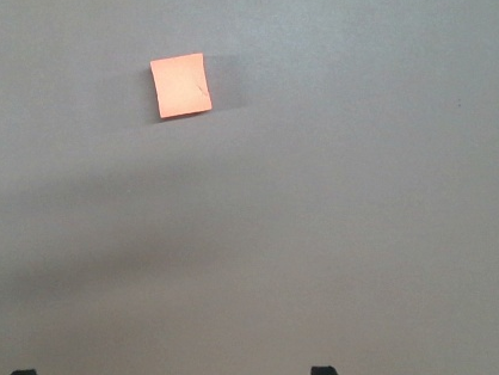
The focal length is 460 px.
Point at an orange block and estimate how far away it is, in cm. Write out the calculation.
Position in the image: (180, 75)
Edges: (176, 57), (186, 113)
Size in pixels = √((186 − 176)² + (113 − 57)²) = 57 px
Actual size ≈ 6.2 cm
Distance from the camera = focal length × actual size ÷ size in pixels = 460 × 6.2 ÷ 57 = 50.0 cm
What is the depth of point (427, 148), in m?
0.58
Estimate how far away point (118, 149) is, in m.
0.58
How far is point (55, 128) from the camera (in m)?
0.58
